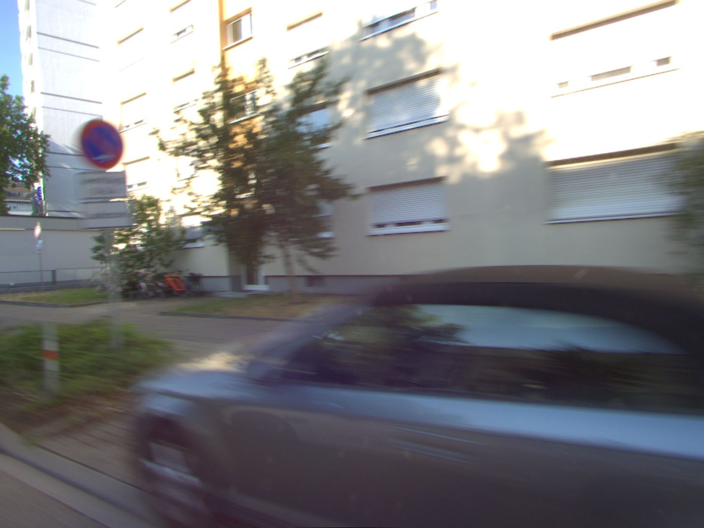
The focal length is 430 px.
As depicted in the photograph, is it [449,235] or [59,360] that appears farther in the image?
[449,235]

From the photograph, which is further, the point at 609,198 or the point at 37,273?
the point at 37,273

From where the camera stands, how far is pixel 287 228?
10.8 meters

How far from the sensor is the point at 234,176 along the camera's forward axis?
35.0 feet

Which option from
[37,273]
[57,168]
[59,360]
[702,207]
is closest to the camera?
[59,360]

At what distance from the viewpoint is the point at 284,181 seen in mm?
9933

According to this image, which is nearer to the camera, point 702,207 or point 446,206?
point 702,207

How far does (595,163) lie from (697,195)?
98.5 inches

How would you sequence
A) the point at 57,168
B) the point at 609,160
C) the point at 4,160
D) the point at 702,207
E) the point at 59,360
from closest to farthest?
the point at 59,360
the point at 702,207
the point at 609,160
the point at 4,160
the point at 57,168

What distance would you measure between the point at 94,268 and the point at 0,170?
1017cm

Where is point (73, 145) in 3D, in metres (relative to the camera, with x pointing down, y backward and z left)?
(-1.33, -5.05, 3.27)

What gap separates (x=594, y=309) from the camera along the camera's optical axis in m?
1.51

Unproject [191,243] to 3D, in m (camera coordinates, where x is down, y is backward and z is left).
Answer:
(-0.81, -18.27, 6.83)

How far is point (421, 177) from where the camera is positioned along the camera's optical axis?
38.9 feet

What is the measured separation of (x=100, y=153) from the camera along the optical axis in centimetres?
512

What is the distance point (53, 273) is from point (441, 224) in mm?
27573

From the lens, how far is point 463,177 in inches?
442

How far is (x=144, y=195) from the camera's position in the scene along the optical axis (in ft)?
57.4

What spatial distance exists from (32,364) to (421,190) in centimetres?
954

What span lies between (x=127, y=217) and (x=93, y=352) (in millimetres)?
1682

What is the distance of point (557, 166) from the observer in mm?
10154

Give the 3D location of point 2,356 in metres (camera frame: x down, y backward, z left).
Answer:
(1.14, -5.49, 4.52)

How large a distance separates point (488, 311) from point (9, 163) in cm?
4587
